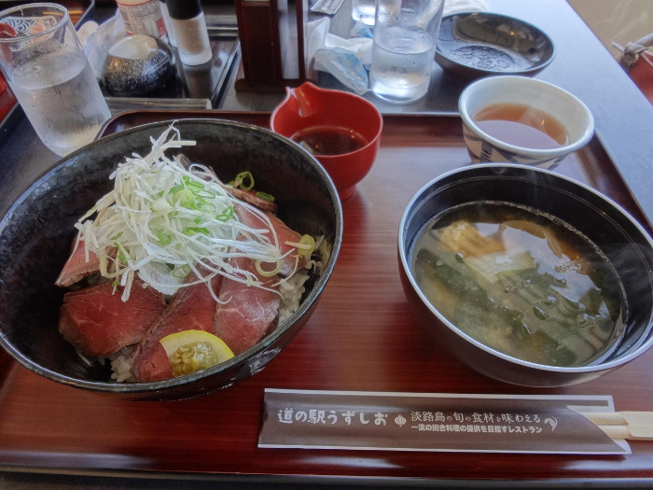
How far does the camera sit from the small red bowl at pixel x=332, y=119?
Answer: 14.2 inches
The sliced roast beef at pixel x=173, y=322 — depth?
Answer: 10.3 inches
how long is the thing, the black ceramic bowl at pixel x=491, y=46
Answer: 3.6 inches
